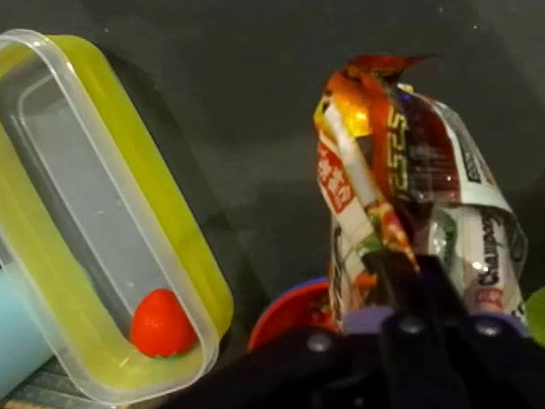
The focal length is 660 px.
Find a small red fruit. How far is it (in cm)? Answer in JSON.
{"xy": [164, 323], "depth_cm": 44.1}
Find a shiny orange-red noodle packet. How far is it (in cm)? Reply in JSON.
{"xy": [389, 157], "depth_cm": 17.8}
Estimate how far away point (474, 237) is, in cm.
16.9
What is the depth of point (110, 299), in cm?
48.1
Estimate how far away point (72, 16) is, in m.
0.430
